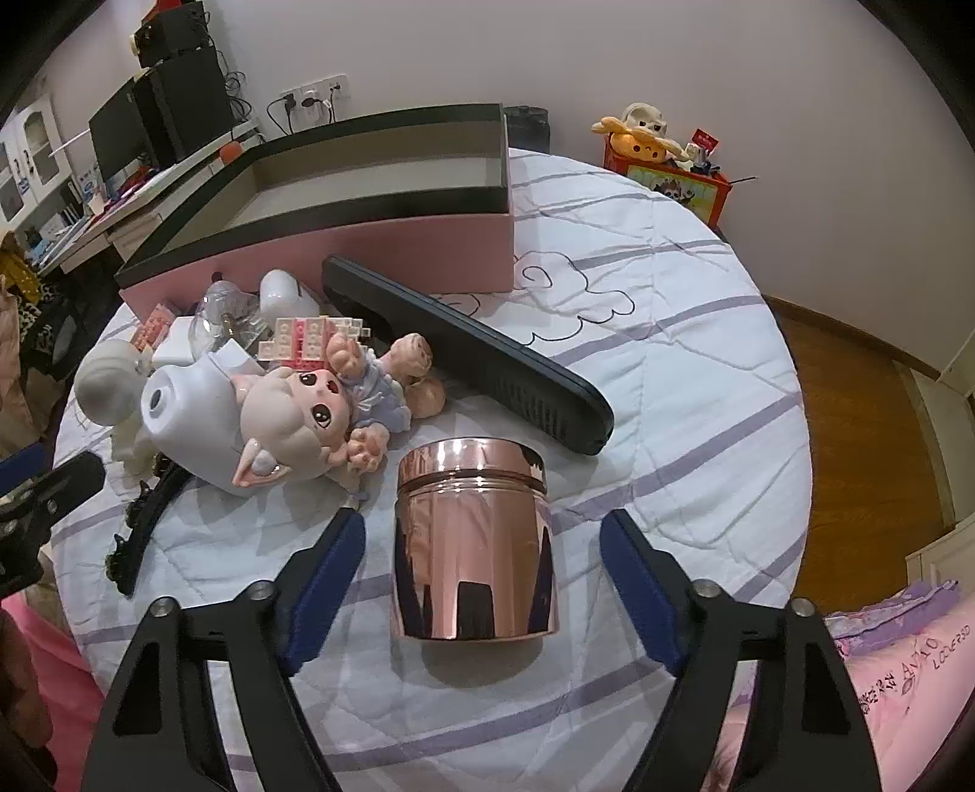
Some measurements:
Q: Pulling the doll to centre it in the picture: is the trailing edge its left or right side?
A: left
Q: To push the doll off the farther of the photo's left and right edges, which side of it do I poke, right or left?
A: left
